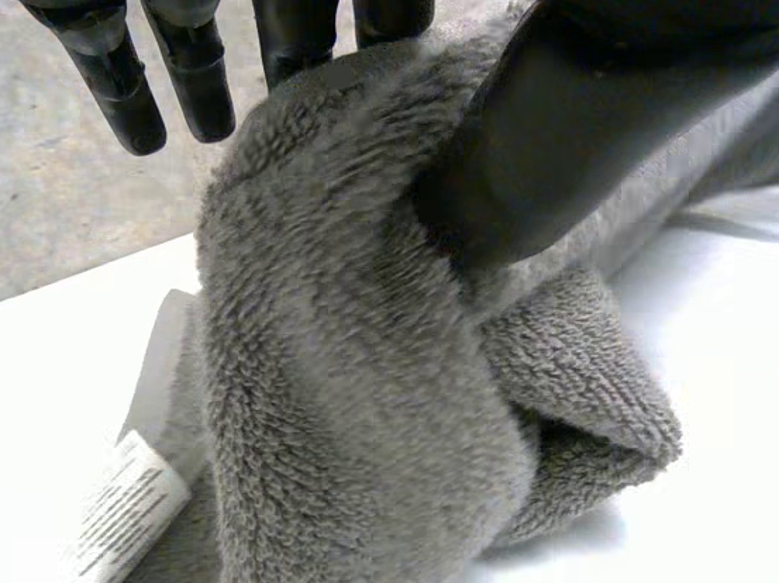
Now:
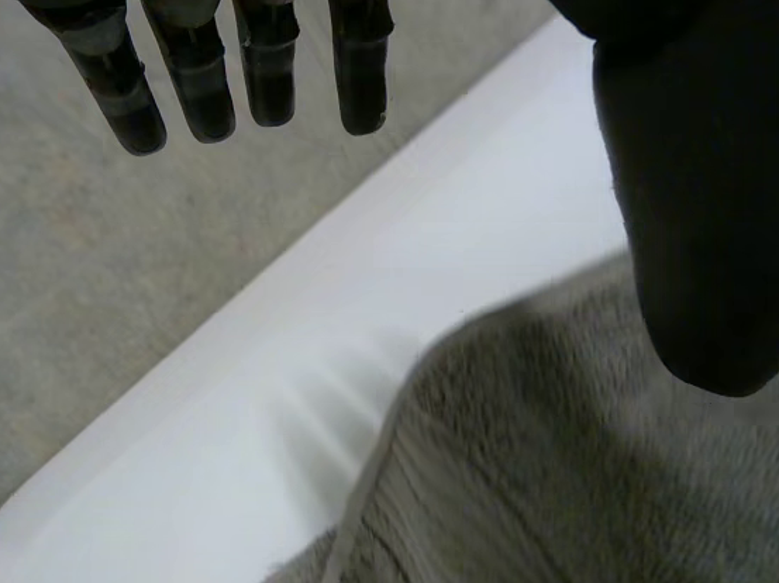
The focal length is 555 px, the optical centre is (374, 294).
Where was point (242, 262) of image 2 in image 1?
[46, 266]
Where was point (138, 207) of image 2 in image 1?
out of view
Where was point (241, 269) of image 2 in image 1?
[42, 272]
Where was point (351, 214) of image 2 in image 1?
[161, 258]
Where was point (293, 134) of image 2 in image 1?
[138, 172]
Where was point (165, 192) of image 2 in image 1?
out of view
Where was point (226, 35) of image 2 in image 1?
hidden
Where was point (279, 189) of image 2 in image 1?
[107, 213]
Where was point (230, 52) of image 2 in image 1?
hidden
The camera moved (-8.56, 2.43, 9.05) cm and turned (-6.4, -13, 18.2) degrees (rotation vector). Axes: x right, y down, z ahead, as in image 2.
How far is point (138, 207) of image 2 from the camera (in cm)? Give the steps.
In image 1: out of view, so can't triangulate
Depth ≈ 53.7 cm
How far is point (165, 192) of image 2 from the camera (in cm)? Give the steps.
In image 1: out of view, so can't triangulate
Depth ≈ 54.5 cm
